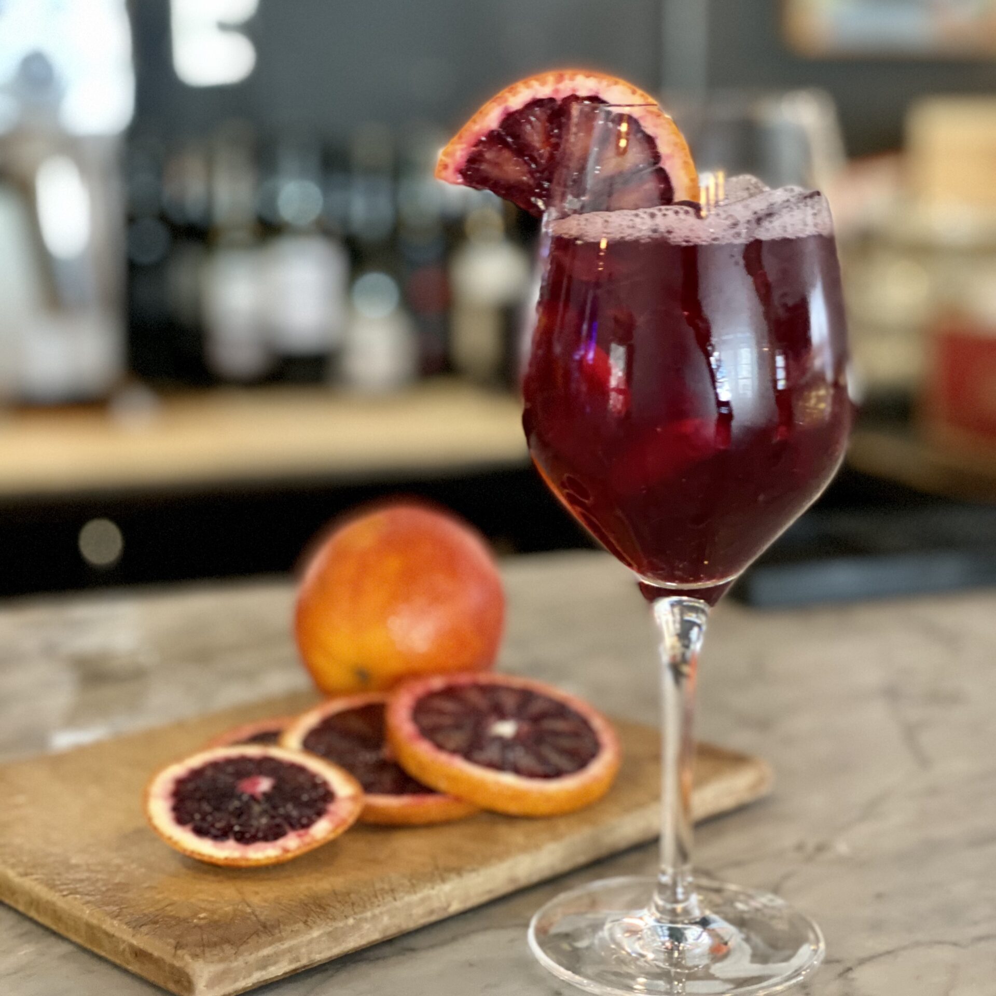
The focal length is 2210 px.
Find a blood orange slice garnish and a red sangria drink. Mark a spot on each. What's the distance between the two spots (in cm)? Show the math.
Blood orange slice garnish: at (539, 132), depth ≈ 63.4 cm
Red sangria drink: at (690, 377), depth ≈ 60.1 cm
Offset in the image plane ≈ 8.3 cm
Depth offset = 63.4 - 60.1 = 3.3 cm
Total distance = √(offset in the image plane² + depth offset²) = √(8.3² + 3.3²) = 8.9 cm
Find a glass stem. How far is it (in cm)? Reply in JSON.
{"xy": [676, 753], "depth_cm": 61.9}
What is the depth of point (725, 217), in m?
0.601
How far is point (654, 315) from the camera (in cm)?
60.3
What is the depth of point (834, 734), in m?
0.770
